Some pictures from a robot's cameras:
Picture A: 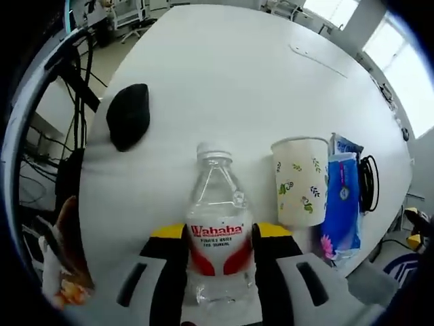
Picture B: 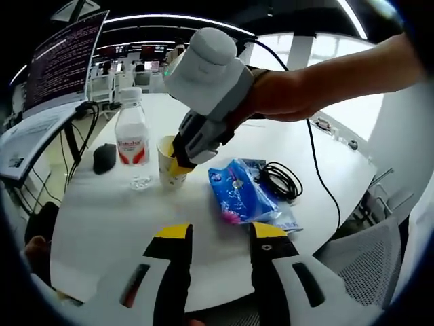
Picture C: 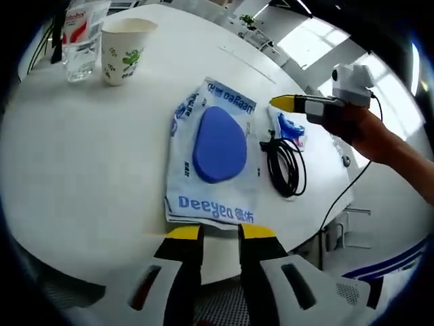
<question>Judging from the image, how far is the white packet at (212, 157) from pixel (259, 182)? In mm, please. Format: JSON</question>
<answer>{"answer_mm": 83}</answer>
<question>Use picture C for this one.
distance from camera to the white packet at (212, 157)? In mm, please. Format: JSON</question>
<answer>{"answer_mm": 159}</answer>
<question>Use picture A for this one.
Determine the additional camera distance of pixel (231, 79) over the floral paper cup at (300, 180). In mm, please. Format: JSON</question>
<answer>{"answer_mm": 99}</answer>
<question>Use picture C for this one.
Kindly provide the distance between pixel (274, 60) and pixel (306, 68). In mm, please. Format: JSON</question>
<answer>{"answer_mm": 789}</answer>
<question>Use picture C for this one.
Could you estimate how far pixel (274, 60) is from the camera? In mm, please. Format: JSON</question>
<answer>{"answer_mm": 2631}</answer>
